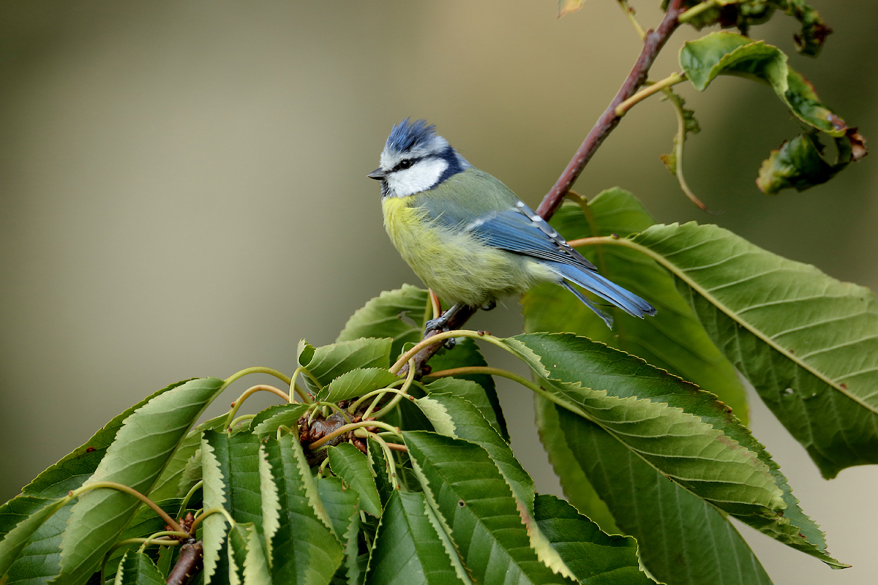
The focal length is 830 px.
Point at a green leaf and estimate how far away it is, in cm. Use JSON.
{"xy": [673, 431], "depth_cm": 26.8}
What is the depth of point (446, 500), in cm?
25.1
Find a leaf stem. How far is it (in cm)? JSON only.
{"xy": [445, 337], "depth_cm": 29.8}
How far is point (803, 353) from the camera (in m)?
0.33
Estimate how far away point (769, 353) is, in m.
0.33
